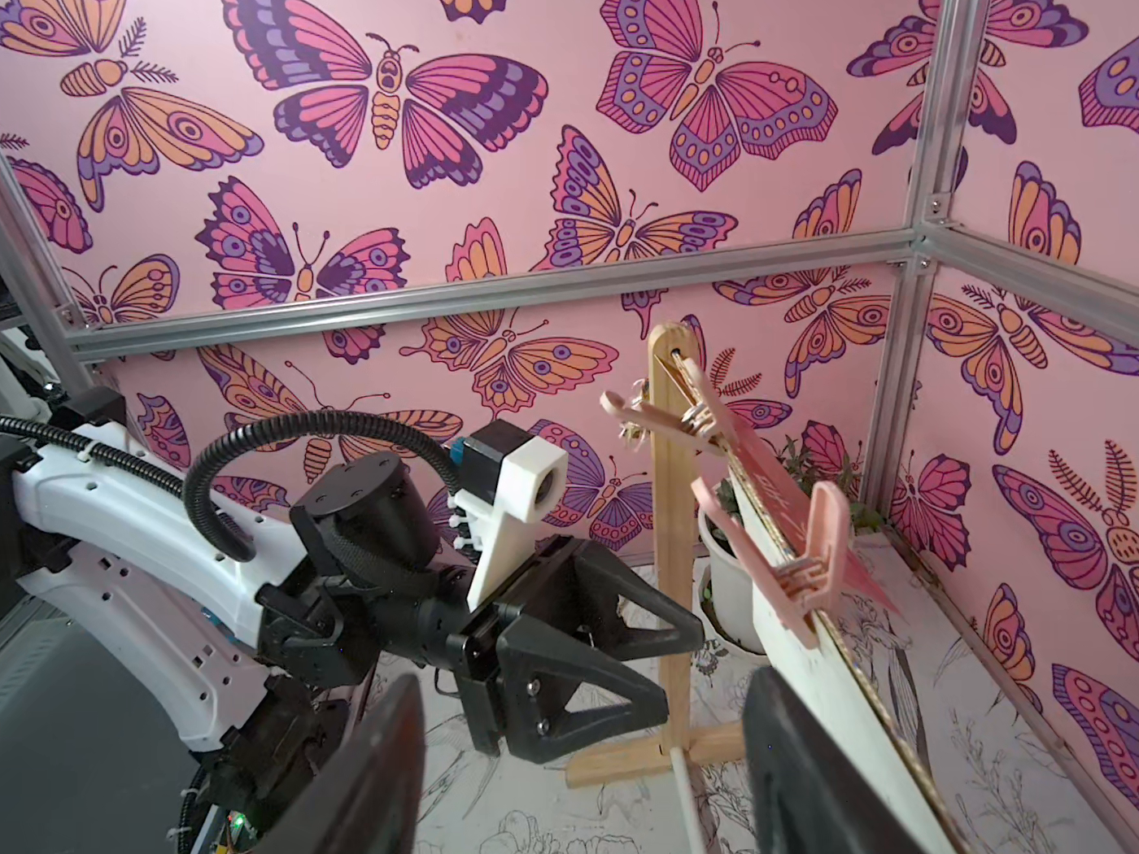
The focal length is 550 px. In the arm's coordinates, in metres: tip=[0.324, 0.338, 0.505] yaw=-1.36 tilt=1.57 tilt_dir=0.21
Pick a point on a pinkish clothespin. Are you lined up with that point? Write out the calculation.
Pinkish clothespin: pixel (801, 588)
Spot straight below the gripper: below the image
Error right in the image: about 0.061 m
Error up in the image: about 0.063 m
Image right, in the arm's axes = (cos(yaw), sin(yaw)) = (cos(-1.36), sin(-1.36)) = (0.209, -0.978)
Image up, in the arm's axes = (-sin(yaw), cos(yaw)) = (0.978, 0.209)
Move = error right * image right + error up * image up = 0.061 * (0.209, -0.978) + 0.063 * (0.978, 0.209) = (0.074, -0.046) m
Goal = tip + move = (0.324, 0.338) + (0.074, -0.046) = (0.398, 0.292) m
Length of the move = sqrt(0.074^2 + (-0.046)^2) = 0.087 m
Lined up (within 0.02 m)? 0.087 >= 0.02, so no
